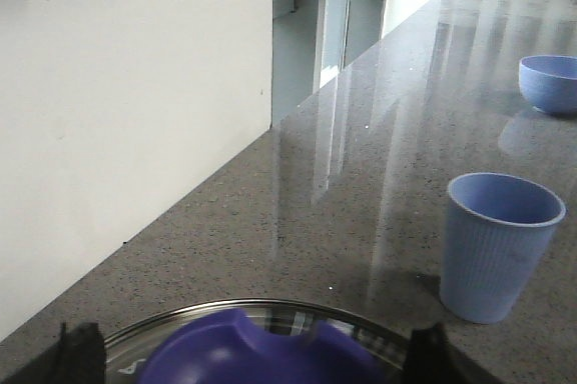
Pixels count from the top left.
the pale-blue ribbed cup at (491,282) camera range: 0.389 metres
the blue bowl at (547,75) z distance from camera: 0.774 metres
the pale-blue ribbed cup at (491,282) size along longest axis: 0.122 metres
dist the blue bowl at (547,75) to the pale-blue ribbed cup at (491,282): 0.543 metres
